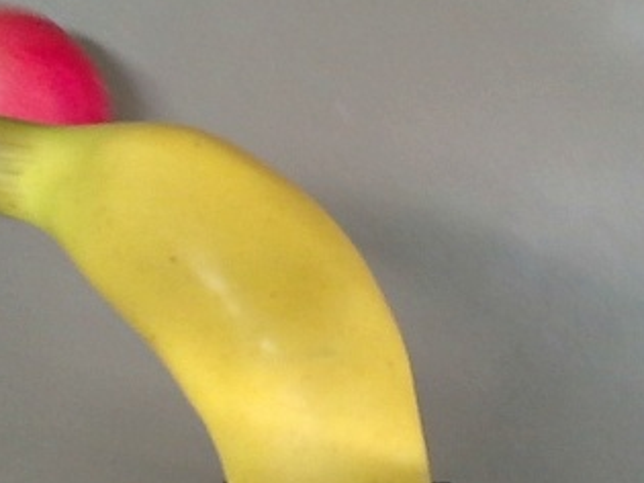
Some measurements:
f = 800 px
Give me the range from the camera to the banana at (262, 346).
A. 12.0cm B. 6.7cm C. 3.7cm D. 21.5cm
A.
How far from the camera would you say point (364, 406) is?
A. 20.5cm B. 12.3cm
B.
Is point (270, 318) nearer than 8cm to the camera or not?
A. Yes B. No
B.
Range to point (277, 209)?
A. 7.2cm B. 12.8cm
B.
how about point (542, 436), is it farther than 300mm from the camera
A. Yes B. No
A.
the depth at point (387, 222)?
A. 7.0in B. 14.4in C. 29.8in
B.
